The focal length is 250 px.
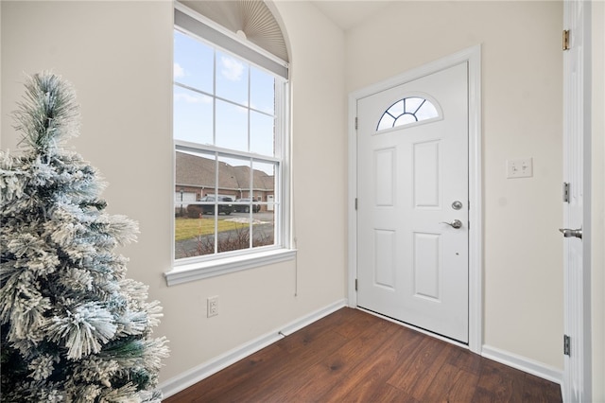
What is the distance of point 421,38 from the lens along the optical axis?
2.05m

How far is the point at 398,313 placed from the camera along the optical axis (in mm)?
2201

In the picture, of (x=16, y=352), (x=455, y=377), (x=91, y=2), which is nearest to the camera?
(x=16, y=352)

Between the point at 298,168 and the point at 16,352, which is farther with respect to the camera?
the point at 298,168

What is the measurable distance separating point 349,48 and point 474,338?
2709 mm

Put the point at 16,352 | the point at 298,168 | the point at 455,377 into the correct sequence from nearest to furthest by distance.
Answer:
the point at 16,352, the point at 455,377, the point at 298,168

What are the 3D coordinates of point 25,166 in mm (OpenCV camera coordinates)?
(-669, -83, 611)

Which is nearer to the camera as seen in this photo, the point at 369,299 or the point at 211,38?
the point at 211,38

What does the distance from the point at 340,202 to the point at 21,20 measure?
2.26 m

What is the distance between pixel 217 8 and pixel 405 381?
2.55m

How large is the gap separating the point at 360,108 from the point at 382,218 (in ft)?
3.54

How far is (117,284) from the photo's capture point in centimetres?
74

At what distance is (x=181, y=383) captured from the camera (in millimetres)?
1415

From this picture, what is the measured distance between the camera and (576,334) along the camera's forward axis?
3.34 feet

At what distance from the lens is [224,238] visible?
1.74m

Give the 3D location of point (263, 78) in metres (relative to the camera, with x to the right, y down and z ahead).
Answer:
(-0.31, -0.96, 1.97)

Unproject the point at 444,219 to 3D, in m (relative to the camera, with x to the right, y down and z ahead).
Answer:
(1.09, 0.13, 1.95)

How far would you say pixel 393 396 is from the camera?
1.37 m

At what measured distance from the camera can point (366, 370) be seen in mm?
1585

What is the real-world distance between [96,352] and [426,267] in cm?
209

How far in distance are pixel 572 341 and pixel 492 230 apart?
0.74 metres

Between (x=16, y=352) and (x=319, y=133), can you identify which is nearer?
(x=16, y=352)

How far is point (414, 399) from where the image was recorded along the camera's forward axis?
135 centimetres
